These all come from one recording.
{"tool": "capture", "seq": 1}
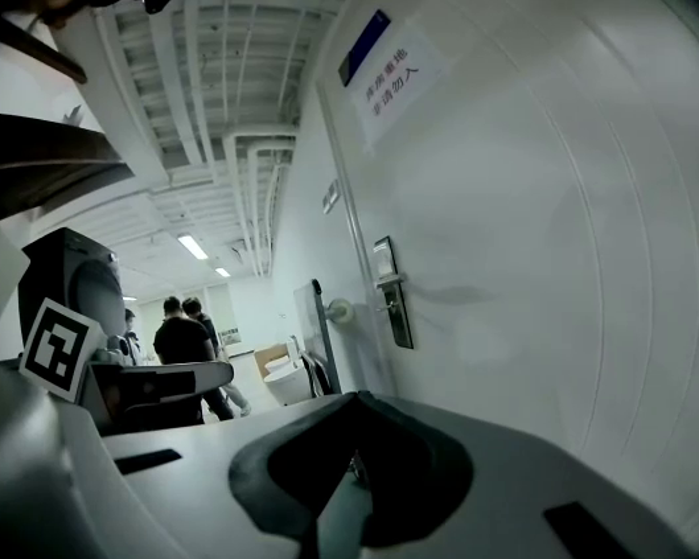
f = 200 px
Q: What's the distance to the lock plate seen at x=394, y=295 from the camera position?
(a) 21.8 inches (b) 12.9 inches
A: (a) 21.8 inches
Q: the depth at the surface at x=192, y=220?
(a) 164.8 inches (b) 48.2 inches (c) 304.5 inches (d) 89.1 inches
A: (d) 89.1 inches
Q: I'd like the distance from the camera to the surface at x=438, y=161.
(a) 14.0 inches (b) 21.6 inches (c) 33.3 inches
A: (a) 14.0 inches
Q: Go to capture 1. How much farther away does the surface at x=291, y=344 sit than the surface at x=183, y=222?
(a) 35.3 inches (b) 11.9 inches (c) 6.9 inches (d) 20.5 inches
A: (a) 35.3 inches
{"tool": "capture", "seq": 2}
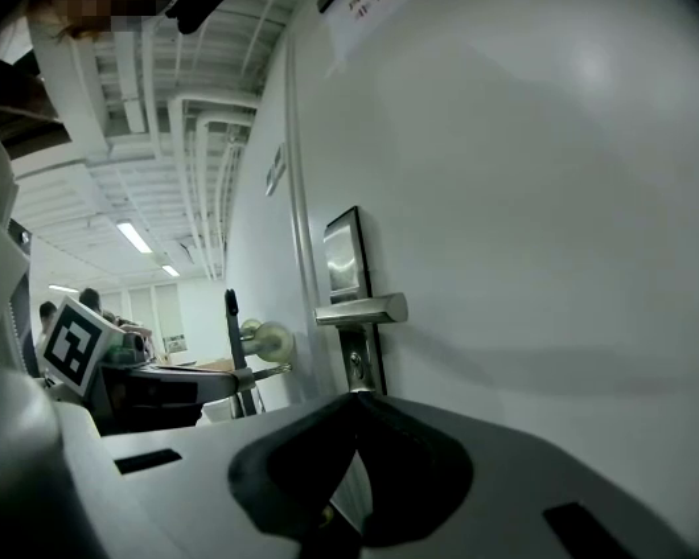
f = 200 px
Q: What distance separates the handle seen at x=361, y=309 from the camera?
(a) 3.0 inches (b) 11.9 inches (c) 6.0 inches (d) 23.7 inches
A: (c) 6.0 inches
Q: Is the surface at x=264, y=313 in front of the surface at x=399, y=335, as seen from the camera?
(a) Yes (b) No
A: (b) No
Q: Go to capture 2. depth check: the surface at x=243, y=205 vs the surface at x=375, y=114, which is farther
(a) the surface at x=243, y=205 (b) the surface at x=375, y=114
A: (a) the surface at x=243, y=205
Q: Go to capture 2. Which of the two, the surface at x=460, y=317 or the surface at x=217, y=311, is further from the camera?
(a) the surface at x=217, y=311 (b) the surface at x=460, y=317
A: (a) the surface at x=217, y=311
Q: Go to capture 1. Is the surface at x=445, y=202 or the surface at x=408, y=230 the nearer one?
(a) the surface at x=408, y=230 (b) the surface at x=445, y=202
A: (b) the surface at x=445, y=202
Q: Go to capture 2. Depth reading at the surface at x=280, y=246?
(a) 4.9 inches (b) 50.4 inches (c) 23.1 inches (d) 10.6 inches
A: (c) 23.1 inches
